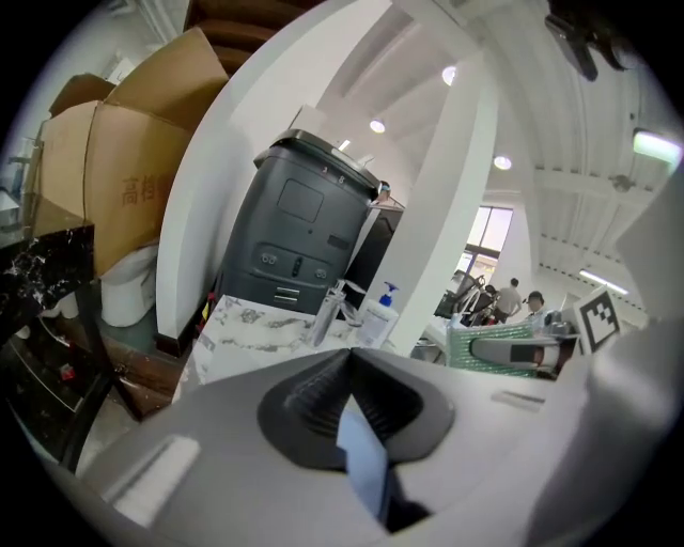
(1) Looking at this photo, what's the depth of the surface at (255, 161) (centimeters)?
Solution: 53.8
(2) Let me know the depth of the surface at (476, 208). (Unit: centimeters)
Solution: 54.8
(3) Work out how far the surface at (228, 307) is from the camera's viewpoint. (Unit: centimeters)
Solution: 27.8
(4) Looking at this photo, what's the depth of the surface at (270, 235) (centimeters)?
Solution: 55.8
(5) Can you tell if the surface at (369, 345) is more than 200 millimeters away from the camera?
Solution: yep
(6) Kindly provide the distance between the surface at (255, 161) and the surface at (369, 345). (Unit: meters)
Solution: 0.791
